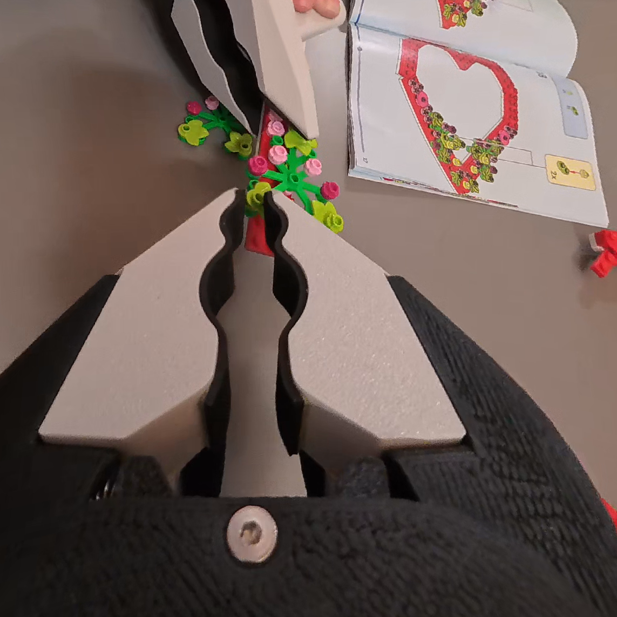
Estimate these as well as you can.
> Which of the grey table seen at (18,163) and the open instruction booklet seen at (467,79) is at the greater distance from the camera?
the open instruction booklet
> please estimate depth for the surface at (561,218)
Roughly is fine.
around 28 cm
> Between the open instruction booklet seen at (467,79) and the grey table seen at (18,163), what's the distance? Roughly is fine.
around 27 cm
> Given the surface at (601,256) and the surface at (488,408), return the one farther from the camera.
the surface at (601,256)
